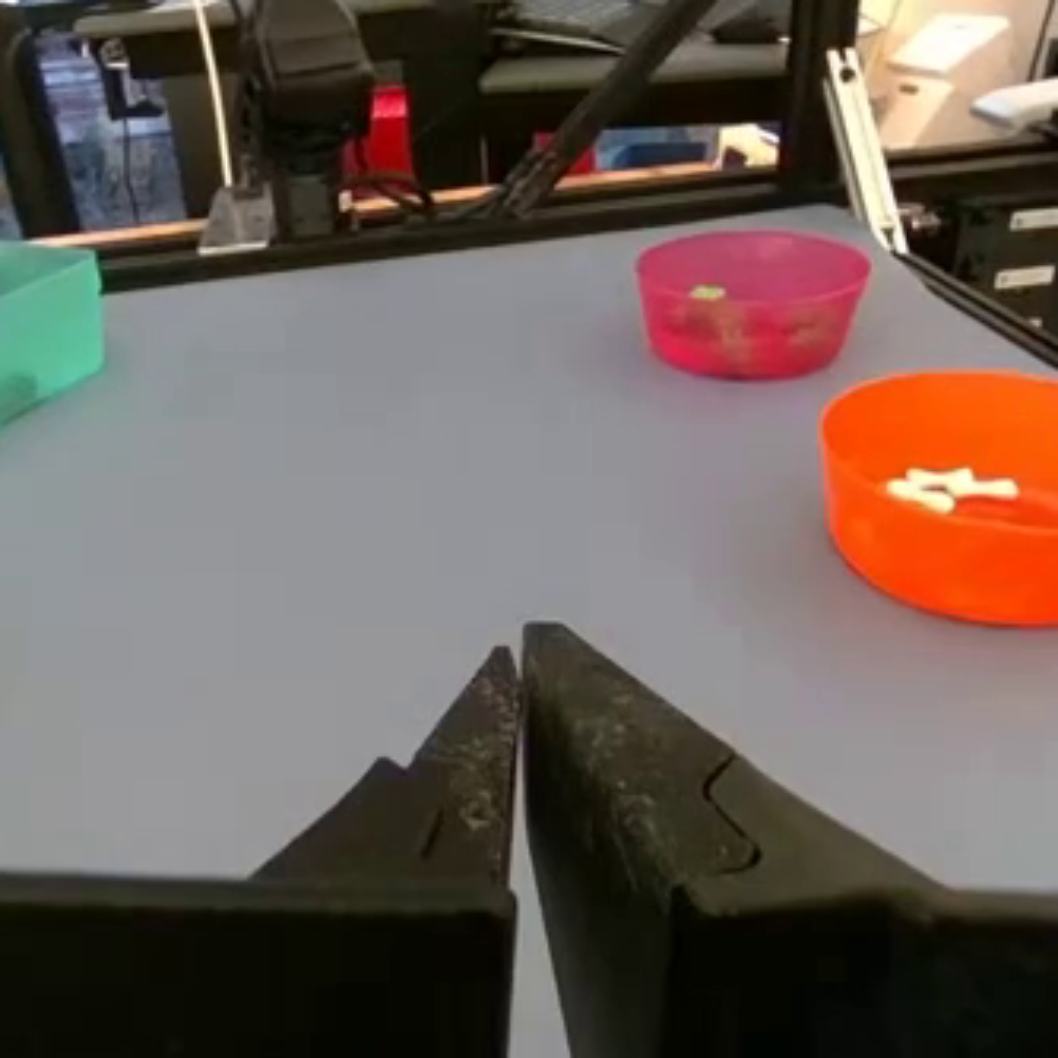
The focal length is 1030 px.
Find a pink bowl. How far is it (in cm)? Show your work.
Pixel: (771, 331)
Endpoints: (644, 305), (856, 305)
Span in the image = 856 - 644 = 212 px
True span ≈ 10.2 cm
Distance = focal length * true span / span in the image = 1030 * 10.2 / 212 = 49.6 cm
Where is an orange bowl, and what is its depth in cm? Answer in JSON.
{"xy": [1031, 562], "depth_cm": 31.9}
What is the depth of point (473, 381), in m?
0.55
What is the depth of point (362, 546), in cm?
41.8
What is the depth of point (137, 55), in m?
1.12
